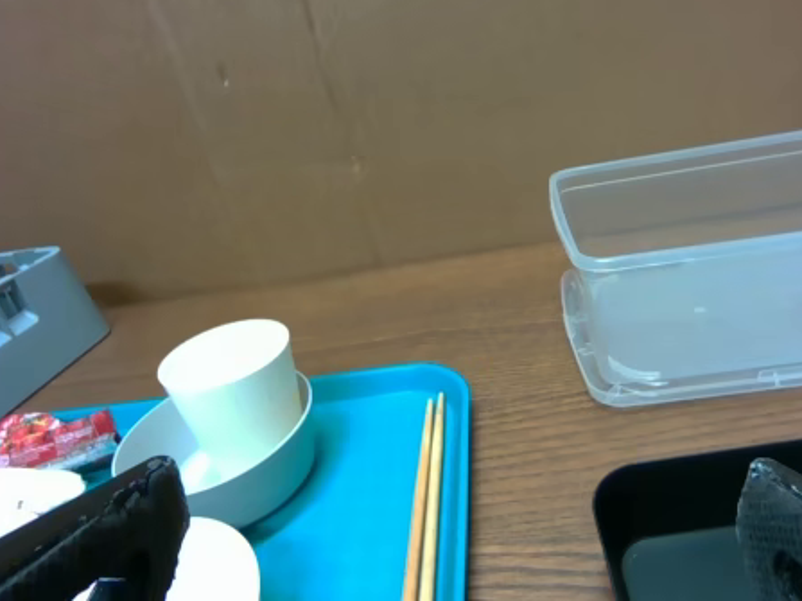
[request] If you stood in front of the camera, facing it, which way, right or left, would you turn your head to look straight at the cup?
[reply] Right
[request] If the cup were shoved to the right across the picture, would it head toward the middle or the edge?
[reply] The middle
